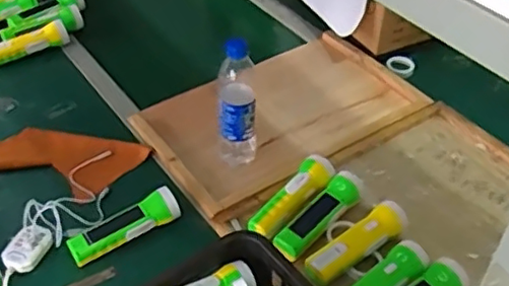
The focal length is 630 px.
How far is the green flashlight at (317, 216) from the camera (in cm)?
94.2
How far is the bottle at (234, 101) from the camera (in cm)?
98.7
